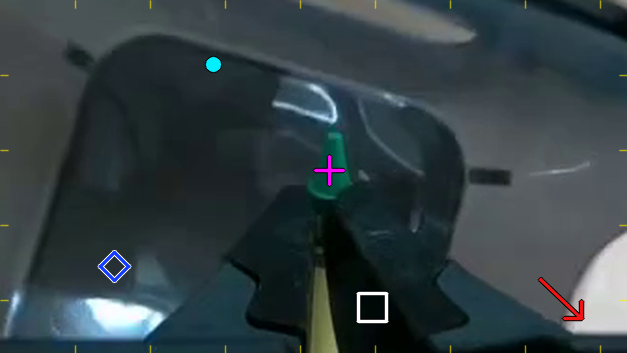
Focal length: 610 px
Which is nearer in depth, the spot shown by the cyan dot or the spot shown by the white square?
The spot shown by the white square

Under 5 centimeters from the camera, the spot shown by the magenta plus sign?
No

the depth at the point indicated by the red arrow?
20.5 centimeters

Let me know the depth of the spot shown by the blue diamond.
18.0 centimeters

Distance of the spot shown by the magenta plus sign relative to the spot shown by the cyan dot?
8.5 centimeters

